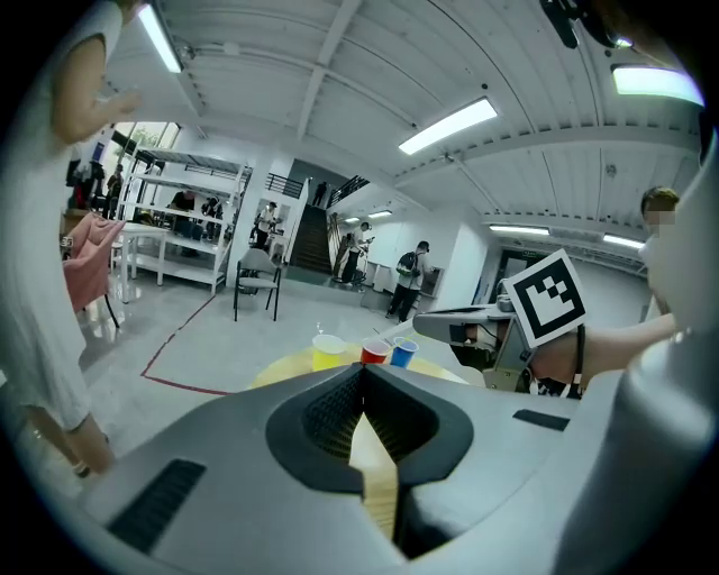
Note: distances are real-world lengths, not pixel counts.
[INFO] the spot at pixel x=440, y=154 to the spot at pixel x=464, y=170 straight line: 0.47 meters.
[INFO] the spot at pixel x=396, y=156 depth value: 2.58 meters.
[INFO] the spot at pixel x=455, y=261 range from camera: 3.40 meters.
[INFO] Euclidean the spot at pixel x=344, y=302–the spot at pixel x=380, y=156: 3.03 meters.
